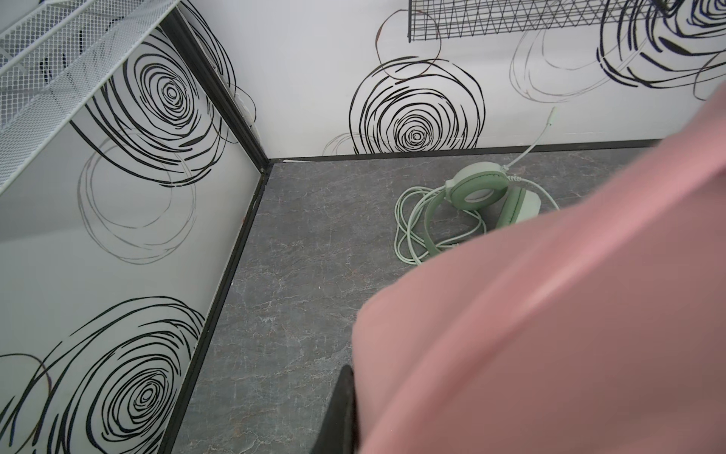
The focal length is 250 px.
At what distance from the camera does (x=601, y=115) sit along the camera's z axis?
1.738 feet

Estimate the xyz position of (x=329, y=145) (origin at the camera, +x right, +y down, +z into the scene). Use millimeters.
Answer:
(-83, -215, 686)

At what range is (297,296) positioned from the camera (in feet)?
1.624

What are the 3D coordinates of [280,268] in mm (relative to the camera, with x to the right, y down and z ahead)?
(-169, 73, 533)

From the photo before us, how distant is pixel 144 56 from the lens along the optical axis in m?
0.427

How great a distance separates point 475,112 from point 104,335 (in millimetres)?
771

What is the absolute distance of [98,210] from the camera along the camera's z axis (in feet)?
1.206

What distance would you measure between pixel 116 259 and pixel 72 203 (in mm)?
92

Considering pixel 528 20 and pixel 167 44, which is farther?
pixel 167 44

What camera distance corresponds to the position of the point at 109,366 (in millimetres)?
382

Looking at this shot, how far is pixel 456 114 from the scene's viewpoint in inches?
22.56

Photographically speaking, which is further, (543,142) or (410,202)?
(543,142)

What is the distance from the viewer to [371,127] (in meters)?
0.628

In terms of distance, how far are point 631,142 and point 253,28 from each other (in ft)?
2.689

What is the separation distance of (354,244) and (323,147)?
11.94 inches

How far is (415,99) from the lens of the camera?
56.1 centimetres

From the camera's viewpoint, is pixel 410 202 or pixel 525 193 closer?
pixel 525 193

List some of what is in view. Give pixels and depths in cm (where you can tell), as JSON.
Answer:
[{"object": "mint-green headphones", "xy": [479, 188], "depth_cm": 45.1}, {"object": "pink mass", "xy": [550, 314]}]
